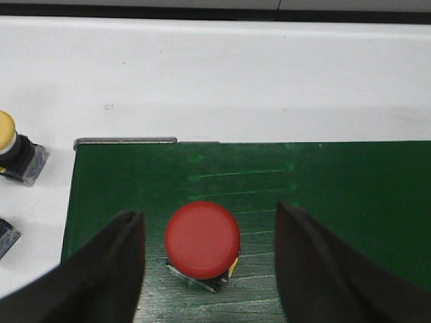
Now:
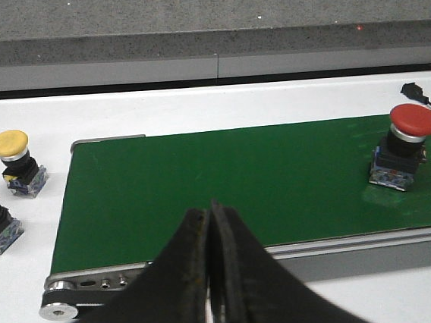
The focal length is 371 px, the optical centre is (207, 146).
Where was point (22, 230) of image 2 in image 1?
[18, 234]
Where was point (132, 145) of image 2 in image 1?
[157, 154]
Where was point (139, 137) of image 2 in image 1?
[168, 140]
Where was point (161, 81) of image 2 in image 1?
[199, 9]
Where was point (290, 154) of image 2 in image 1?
[379, 197]
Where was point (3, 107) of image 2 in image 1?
out of view
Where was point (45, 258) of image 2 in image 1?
hidden
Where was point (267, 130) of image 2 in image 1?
[350, 149]
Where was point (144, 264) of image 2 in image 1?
out of view
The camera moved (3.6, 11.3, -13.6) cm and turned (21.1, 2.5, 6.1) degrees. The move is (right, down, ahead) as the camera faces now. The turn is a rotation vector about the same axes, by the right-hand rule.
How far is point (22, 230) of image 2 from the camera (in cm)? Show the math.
Same point in image 1: (18, 234)
Lens distortion: small
With the camera's turn undone = (18, 234) rotated by (-21.1, -2.5, -6.1) degrees = (-22, 433)
Parallax in y = 433 - 230 = 203 px
Pixels from centre = 433 - 146 = 287 px
Depth = (focal length * move down - pixels from centre * move ahead) / parallax = (371 * 11.3 - 287 * (-13.6)) / 203 = (4192.3 - (-3903.2)) / 203 = 8095.5 / 203 = 39.9 cm
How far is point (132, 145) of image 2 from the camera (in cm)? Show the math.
Same point in image 1: (157, 154)
Lens distortion: small
With the camera's turn undone = (157, 154) rotated by (-21.1, -2.5, -6.1) degrees = (144, 306)
Parallax in y = 306 - 145 = 161 px
Pixels from centre = 306 - 146 = 160 px
Depth = (focal length * move down - pixels from centre * move ahead) / parallax = (371 * 11.3 - 160 * (-13.6)) / 161 = (4192.3 - (-2176)) / 161 = 6368.3 / 161 = 39.6 cm
